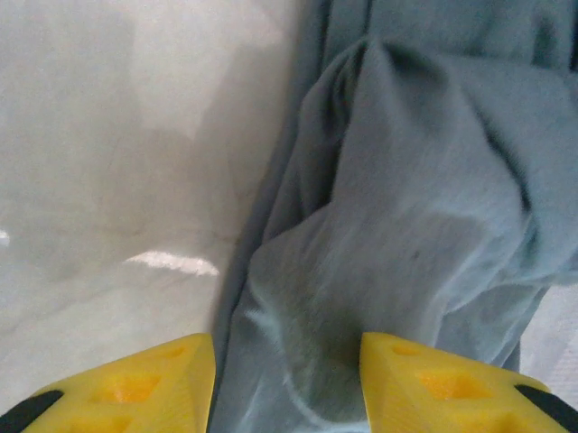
Of the spot at pixel x=327, y=373 and the spot at pixel x=216, y=293, the one nearer the lens is the spot at pixel x=327, y=373.
Out of the spot at pixel x=524, y=352 and the spot at pixel x=450, y=133, closest to the camera is the spot at pixel x=450, y=133.
Looking through the camera, the spot at pixel x=343, y=60 is about 0.094 m away.
